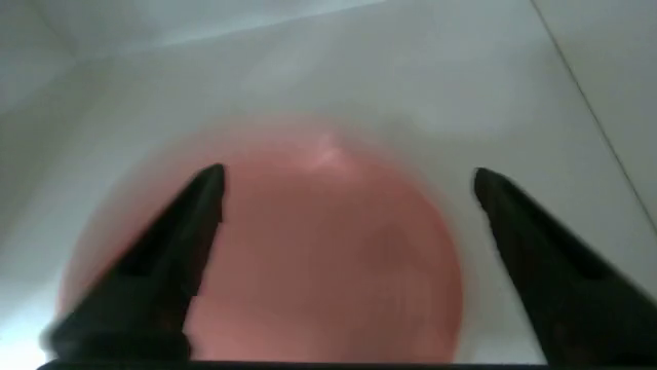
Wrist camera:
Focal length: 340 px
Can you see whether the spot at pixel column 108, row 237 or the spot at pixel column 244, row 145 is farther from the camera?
the spot at pixel column 244, row 145
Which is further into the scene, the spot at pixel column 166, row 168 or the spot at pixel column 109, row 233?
the spot at pixel column 166, row 168
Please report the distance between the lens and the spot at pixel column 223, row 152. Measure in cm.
31 cm
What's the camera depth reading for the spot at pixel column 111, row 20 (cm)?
53 cm
